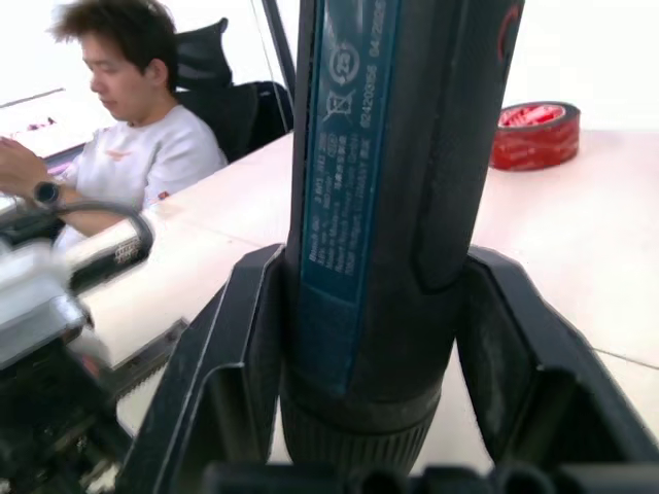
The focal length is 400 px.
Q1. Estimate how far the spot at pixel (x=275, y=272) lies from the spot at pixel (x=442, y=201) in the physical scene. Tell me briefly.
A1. approx 0.033 meters

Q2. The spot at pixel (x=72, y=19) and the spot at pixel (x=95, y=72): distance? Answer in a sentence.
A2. The distance is about 0.097 meters.

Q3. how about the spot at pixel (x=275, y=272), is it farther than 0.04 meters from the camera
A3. Yes

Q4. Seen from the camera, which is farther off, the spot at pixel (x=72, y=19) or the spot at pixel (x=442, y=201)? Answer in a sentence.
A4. The spot at pixel (x=72, y=19) is the more distant one.

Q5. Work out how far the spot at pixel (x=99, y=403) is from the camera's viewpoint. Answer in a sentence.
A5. The spot at pixel (x=99, y=403) sits about 0.136 meters away.

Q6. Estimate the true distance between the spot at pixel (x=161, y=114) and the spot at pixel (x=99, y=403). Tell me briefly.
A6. Looks like 0.881 meters.

